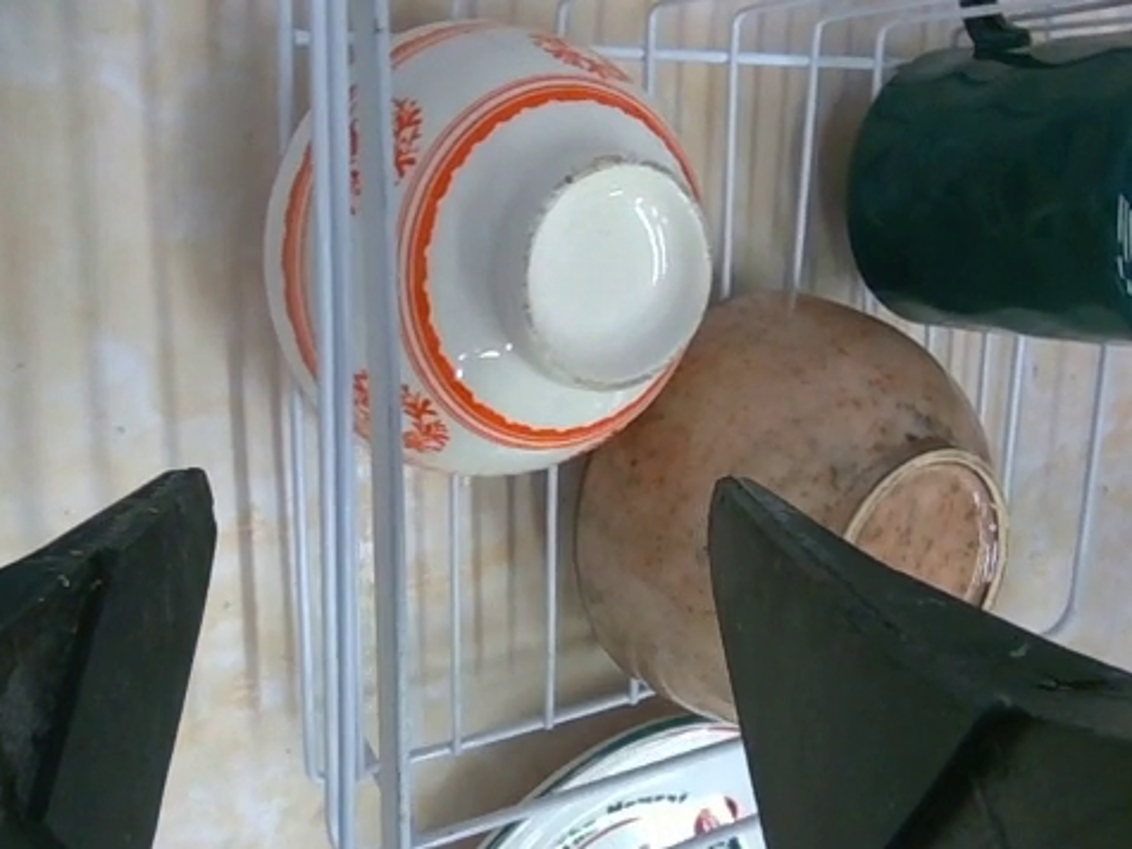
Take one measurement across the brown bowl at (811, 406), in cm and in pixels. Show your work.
Real size ≈ 11.6 cm
Edges: (577, 579), (968, 402)
Size in the image = sqrt((968 - 577)^2 + (579 - 402)^2) = 429 px
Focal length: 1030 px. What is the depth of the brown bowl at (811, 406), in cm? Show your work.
Depth = focal length * real size / size in the image = 1030 * 11.6 / 429 = 27.9 cm
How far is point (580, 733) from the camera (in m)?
0.34
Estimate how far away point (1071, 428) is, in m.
0.44
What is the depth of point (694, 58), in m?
0.32
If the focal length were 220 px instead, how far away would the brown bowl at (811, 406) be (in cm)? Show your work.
Depth = focal length * real size / size in the image = 220 * 11.6 / 429 = 5.9 cm
